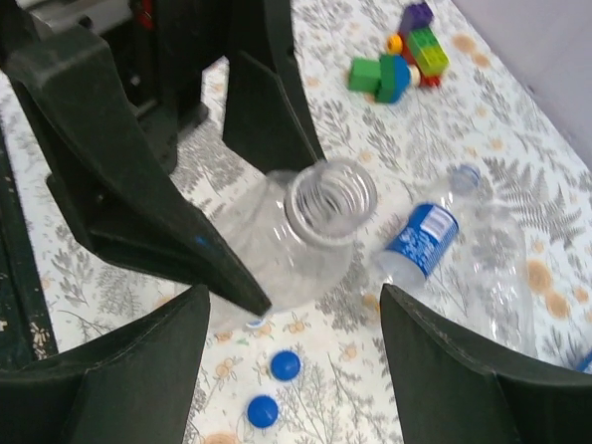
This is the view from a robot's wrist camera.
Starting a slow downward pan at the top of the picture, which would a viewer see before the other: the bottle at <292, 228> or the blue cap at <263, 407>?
the bottle
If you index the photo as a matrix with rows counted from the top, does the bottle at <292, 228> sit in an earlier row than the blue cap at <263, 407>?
yes
